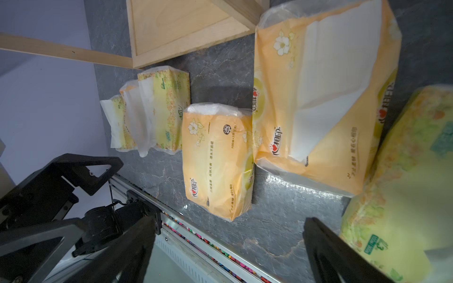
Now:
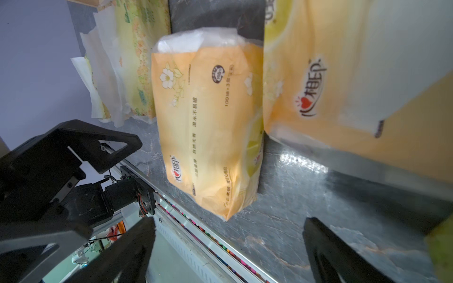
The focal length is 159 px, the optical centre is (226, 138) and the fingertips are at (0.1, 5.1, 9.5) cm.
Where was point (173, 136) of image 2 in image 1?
[195, 164]
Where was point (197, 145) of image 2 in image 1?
[212, 171]
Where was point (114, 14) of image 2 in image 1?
[152, 82]
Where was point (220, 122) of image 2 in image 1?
[228, 157]
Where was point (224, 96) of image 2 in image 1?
[230, 142]
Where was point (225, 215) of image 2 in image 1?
[230, 217]
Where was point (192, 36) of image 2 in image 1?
[211, 107]
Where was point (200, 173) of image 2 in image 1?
[214, 189]
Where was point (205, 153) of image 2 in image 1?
[218, 176]
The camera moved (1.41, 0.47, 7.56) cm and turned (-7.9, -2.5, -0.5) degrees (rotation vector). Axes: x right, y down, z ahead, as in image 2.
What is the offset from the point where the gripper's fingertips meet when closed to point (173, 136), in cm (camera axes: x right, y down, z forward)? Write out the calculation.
Same point in image 1: (195, 164)
Lens distortion: small
Without the rotation = (195, 164) rotated by (7.9, 2.5, 0.5) degrees = (202, 142)
Shift in x = 202 - 173 = 29 px
Pixels from centre = 202 - 226 = -24 px
Depth = (focal length · move right - pixels from centre · move ahead) / shift = (159 · 1.41 - (-24) · 7.56) / 29 = (224.19 - (-181.44)) / 29 = 405.63 / 29 = 14.0 cm
Right of the camera = (x - centre x) · depth / focal length = (173 - 226) · 14.0 / 159 = -4.7 cm
Down from the camera = (y - centre y) · depth / focal length = (136 - 138) · 14.0 / 159 = -0.2 cm
From the fingertips = (right, down, depth) - fingertips = (-4.7, -0.2, 14.0) - (0.1, 5.1, 9.5) = (-4.8, -5.3, 4.5) cm
Would the fingertips close on that exact spot? no
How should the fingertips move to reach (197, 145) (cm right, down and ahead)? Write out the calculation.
Same point in image 1: (212, 171)
Lens distortion: small
Without the rotation = (212, 171) rotated by (7.9, 2.5, 0.5) degrees = (219, 148)
Shift in x = 219 - 197 = 22 px
Pixels from centre = 219 - 226 = -7 px
Depth = (focal length · move right - pixels from centre · move ahead) / shift = (159 · 1.41 - (-7) · 7.56) / 22 = (224.19 - (-52.92)) / 22 = 277.11 / 22 = 12.6 cm
Right of the camera = (x - centre x) · depth / focal length = (197 - 226) · 12.6 / 159 = -2.3 cm
Down from the camera = (y - centre y) · depth / focal length = (145 - 138) · 12.6 / 159 = 0.6 cm
From the fingertips = (right, down, depth) - fingertips = (-2.3, 0.6, 12.6) - (0.1, 5.1, 9.5) = (-2.4, -4.5, 3.1) cm
Would the fingertips close on that exact spot? no
